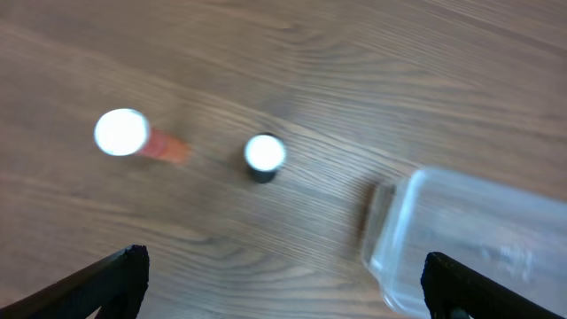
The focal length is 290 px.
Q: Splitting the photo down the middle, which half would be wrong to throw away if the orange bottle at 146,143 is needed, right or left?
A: left
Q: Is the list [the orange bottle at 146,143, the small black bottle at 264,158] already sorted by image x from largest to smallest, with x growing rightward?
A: no
